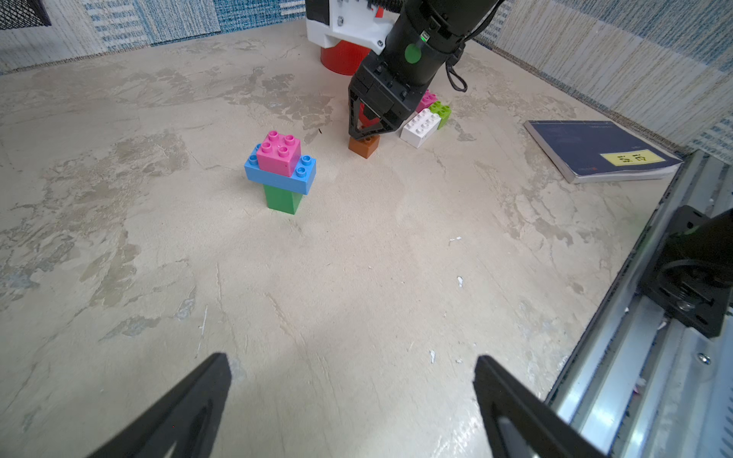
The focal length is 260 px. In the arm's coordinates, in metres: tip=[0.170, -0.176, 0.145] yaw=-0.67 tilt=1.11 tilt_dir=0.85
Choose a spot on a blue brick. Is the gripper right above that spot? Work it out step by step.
Blue brick: pixel (294, 183)
Going straight down, the gripper lands at: (338, 397)
Offset right in the image ≈ -0.050 m
Offset up in the image ≈ 0.157 m
Image right, in the arm's axes = (cos(yaw), sin(yaw)) = (cos(-0.67), sin(-0.67)) = (0.784, -0.621)
Image up, in the arm's axes = (-sin(yaw), cos(yaw)) = (0.621, 0.784)
Move = offset right · image right + offset up · image up = -0.050 · (0.784, -0.621) + 0.157 · (0.621, 0.784) = (0.058, 0.154) m
Target = tip + move = (0.170, -0.176) + (0.058, 0.154) = (0.228, -0.022) m
Distance to move = √(0.058² + 0.154²) = 0.165 m
Lined up (within 0.02 m)? 0.165 ≥ 0.02, so no
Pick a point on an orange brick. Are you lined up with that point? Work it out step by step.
Orange brick: pixel (362, 147)
Going straight down, the gripper lands at: (338, 397)
Offset right in the image ≈ 0.022 m
Offset up in the image ≈ 0.260 m
Image right, in the arm's axes = (cos(yaw), sin(yaw)) = (cos(-0.67), sin(-0.67)) = (0.784, -0.621)
Image up, in the arm's axes = (-sin(yaw), cos(yaw)) = (0.621, 0.784)
Move = offset right · image right + offset up · image up = 0.022 · (0.784, -0.621) + 0.260 · (0.621, 0.784) = (0.179, 0.190) m
Target = tip + move = (0.170, -0.176) + (0.179, 0.190) = (0.349, 0.014) m
Distance to move = √(0.179² + 0.190²) = 0.261 m
Lined up (within 0.02 m)? 0.261 ≥ 0.02, so no
